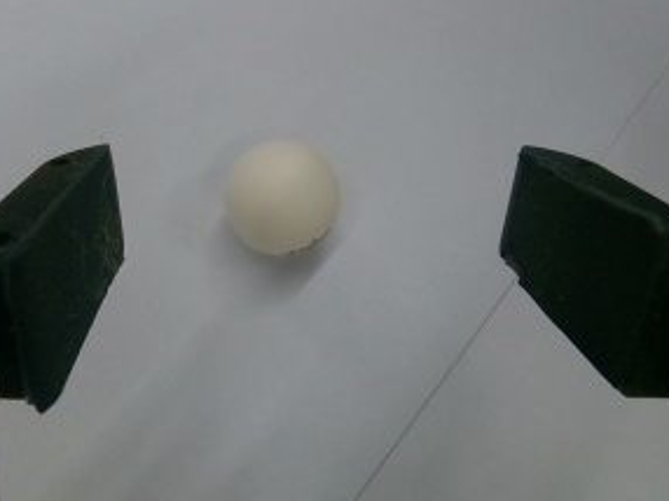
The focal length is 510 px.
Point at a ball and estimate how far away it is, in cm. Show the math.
Pixel: (284, 197)
Opposite edges: (283, 139), (283, 256)
Size in pixels = 256 − 139 = 117 px
Physical size ≈ 3.9 cm
Depth = focal length × physical size ÷ size in pixels = 510 × 3.9 ÷ 117 = 17.0 cm
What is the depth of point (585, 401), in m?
0.181
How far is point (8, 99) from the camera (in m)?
0.201
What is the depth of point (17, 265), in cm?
6.9
